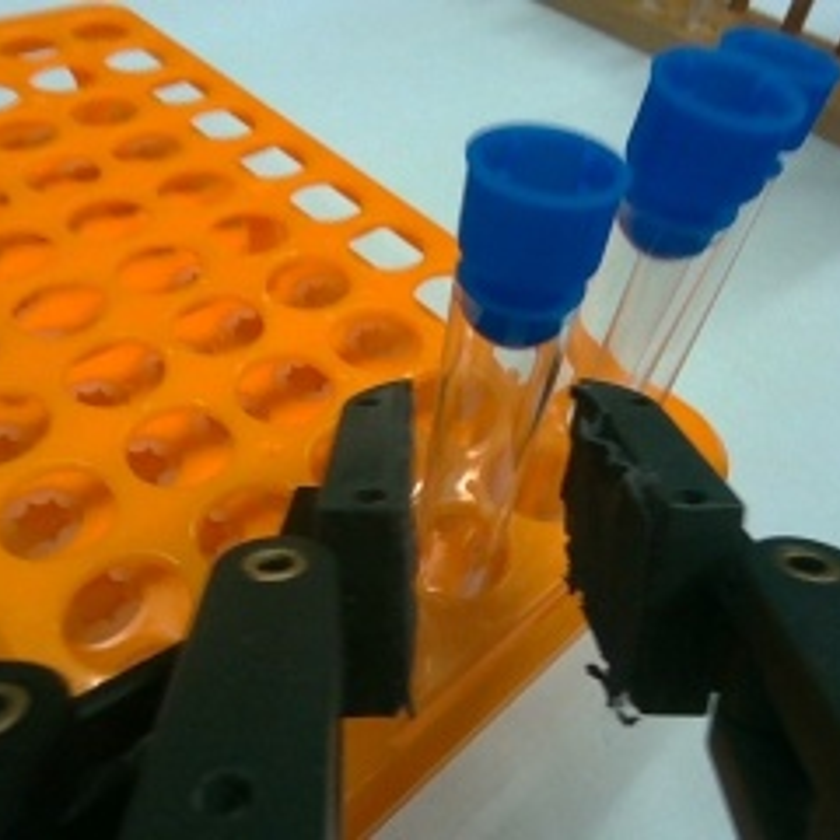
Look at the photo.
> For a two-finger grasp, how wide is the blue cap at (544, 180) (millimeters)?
approximately 13 millimetres
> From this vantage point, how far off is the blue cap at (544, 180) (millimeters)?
approximately 67 millimetres
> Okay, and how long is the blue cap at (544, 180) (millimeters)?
approximately 19 millimetres
